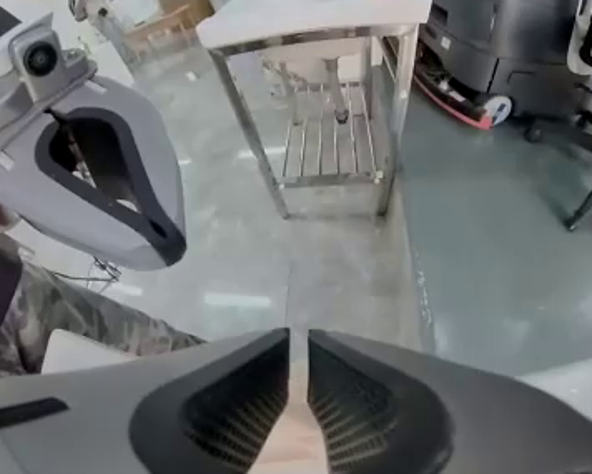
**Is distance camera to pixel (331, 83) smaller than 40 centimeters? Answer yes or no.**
No

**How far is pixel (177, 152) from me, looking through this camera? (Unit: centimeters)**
~150.2 centimeters

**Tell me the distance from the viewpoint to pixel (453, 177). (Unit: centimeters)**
~69.5 centimeters

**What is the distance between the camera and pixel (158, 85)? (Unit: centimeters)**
~212.7 centimeters

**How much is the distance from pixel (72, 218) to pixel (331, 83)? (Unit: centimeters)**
~85.9 centimeters

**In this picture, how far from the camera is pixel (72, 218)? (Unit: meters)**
~0.086 meters

